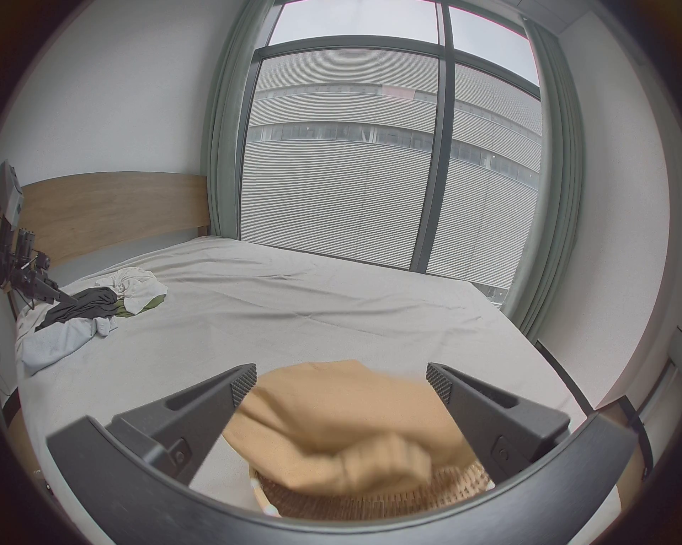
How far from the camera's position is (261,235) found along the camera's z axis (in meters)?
1.33

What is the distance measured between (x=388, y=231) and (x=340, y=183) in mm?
445

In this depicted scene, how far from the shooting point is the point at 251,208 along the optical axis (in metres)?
1.28

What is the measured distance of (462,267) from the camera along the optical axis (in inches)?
41.54

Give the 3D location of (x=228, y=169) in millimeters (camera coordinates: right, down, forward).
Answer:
(-802, -736, 1084)

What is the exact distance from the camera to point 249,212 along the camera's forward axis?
1296 millimetres

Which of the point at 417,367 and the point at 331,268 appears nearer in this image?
the point at 417,367

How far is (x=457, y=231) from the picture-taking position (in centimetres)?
100.4

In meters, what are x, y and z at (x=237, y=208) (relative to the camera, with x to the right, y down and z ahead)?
(-0.796, -0.495, 1.260)

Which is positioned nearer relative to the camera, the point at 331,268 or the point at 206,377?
the point at 206,377

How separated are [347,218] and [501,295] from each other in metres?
1.21

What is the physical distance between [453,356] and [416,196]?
1.00 metres

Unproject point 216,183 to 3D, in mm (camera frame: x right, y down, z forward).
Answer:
(-918, -658, 1117)

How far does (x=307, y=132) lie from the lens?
106.6 centimetres

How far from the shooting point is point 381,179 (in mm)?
1093

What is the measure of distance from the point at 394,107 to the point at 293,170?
2.668 feet

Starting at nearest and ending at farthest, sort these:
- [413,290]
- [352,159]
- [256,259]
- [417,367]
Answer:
[417,367], [413,290], [256,259], [352,159]

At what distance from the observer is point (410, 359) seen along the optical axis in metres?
0.40

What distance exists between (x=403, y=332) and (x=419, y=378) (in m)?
0.17

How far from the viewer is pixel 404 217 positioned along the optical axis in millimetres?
1146

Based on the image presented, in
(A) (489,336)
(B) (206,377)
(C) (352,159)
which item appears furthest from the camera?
(C) (352,159)

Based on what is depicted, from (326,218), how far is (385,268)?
1.685 ft

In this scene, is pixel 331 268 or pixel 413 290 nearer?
pixel 413 290
